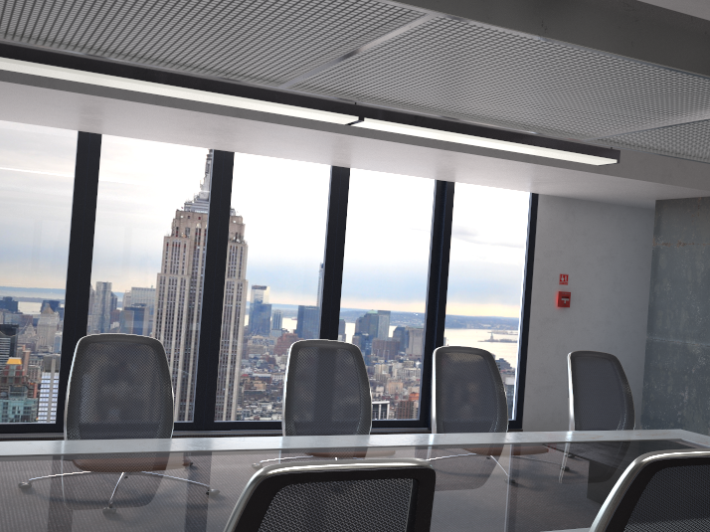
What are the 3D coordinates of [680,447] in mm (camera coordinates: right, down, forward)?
(1708, 955, 4537)

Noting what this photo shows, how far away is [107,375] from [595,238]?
6784 millimetres

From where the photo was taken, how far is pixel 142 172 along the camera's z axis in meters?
7.73

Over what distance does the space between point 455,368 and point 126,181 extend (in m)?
3.95

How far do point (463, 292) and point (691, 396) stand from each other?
2435 mm

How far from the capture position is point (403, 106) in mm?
4003

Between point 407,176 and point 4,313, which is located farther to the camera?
point 407,176

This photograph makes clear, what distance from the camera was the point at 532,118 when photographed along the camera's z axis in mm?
4079

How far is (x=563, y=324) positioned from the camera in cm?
952

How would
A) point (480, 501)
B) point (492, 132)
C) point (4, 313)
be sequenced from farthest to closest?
point (4, 313), point (492, 132), point (480, 501)

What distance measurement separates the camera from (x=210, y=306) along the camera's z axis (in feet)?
26.2

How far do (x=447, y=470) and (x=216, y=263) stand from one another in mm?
4752

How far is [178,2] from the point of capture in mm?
2737

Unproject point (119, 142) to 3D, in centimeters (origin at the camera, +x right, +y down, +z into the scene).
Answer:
(-200, -105, 765)

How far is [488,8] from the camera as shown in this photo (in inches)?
103

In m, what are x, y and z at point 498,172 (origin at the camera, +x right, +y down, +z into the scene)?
(1.28, -0.83, 7.77)

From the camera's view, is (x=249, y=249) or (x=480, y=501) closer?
(x=480, y=501)

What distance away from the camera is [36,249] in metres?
7.39

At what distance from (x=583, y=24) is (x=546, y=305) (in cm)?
691

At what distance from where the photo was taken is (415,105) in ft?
13.2

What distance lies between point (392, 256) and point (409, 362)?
1087 mm

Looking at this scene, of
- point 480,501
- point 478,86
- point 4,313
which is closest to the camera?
point 480,501
